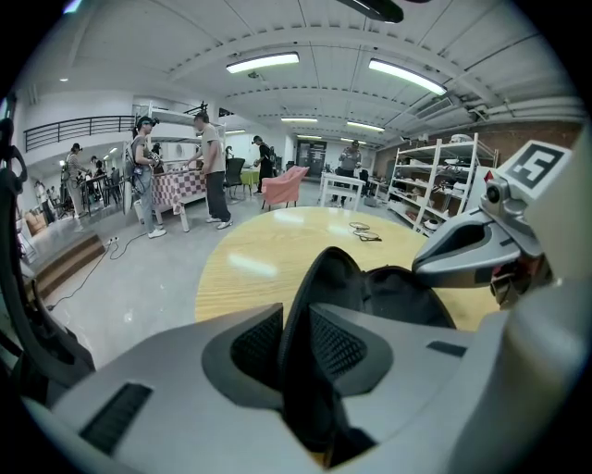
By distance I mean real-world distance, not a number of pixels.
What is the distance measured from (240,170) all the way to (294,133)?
4122mm

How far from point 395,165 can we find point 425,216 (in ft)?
6.520

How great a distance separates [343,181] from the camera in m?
1.844

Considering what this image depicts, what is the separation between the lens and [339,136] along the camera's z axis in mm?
4995

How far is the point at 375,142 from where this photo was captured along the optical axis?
15.963 feet

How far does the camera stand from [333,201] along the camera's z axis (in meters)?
3.612

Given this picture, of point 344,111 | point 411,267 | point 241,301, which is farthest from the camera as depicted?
point 344,111

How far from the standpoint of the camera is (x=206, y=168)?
1.478m

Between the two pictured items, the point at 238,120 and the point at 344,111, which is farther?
the point at 238,120

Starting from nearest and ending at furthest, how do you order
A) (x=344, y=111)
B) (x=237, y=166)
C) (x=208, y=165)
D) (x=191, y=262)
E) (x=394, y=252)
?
(x=394, y=252)
(x=191, y=262)
(x=208, y=165)
(x=237, y=166)
(x=344, y=111)

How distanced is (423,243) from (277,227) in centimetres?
41.2

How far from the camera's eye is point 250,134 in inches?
204.40

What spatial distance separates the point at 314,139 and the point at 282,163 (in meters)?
1.728

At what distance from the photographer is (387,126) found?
141.00 inches

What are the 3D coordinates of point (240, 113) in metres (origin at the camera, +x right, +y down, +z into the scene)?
(-1.840, -4.184, 3.704)

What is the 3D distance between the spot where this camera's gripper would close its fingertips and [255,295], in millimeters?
64

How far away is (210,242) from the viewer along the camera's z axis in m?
1.535

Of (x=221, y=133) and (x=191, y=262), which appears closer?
(x=191, y=262)

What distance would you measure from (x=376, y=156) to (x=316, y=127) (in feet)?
9.607

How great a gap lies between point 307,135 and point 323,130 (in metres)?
0.703

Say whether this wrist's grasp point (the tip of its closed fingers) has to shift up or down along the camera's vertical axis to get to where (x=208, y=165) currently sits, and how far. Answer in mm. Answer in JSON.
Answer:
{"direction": "up", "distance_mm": 927}

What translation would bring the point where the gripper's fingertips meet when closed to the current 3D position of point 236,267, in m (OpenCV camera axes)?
(-0.087, -0.011, 0.070)

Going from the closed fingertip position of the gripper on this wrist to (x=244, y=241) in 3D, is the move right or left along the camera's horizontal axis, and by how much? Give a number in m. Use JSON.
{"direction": "left", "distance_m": 0.096}

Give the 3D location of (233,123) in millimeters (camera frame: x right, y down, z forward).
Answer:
(-2673, -4902, 4859)

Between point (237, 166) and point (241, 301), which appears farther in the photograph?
point (237, 166)

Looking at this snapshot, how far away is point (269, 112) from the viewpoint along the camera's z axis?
162.90 inches

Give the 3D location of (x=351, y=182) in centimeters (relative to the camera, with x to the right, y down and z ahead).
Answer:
(80.4, -74.8, 182.7)
